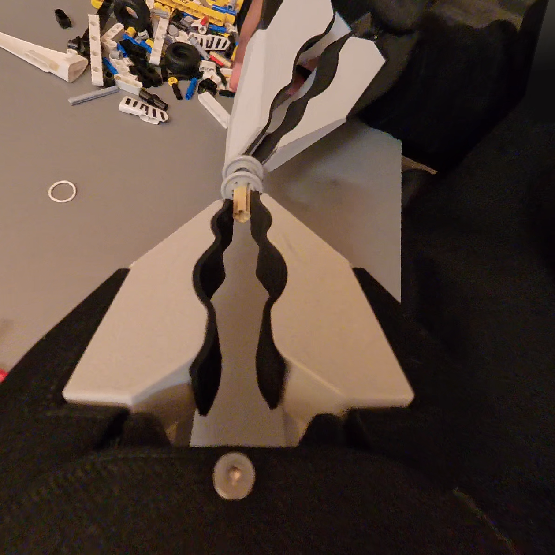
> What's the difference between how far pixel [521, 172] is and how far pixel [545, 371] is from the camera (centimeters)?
around 4.3 centimeters
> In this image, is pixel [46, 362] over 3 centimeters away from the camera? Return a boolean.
true
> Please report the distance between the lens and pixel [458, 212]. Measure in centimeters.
around 30.2 centimeters
